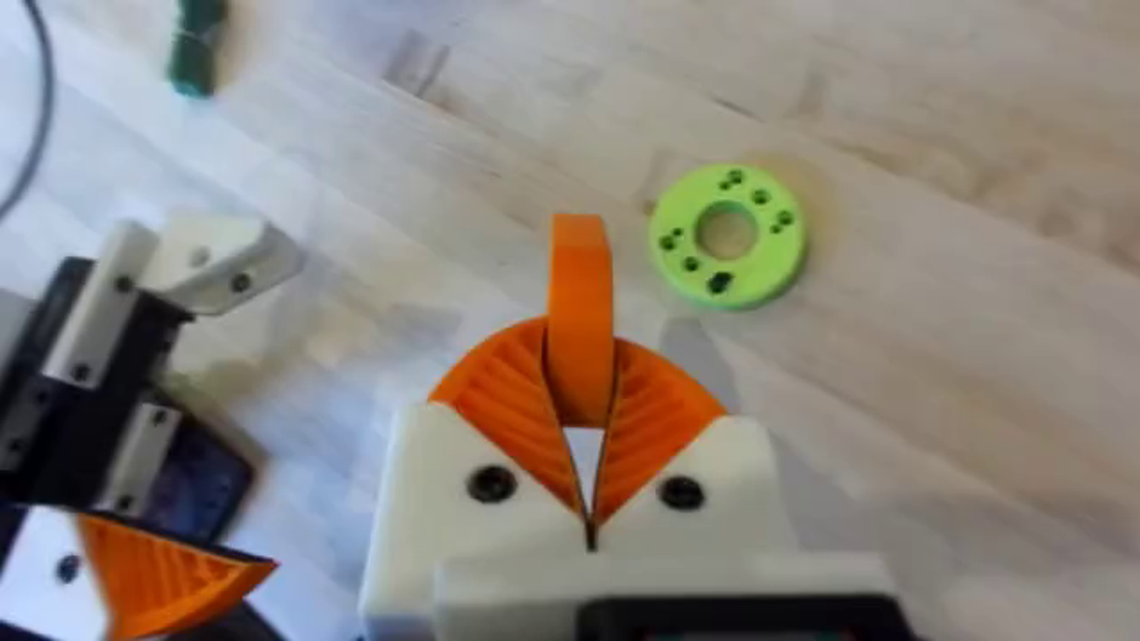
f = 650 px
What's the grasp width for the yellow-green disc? Around 9.0 cm, I'd say.
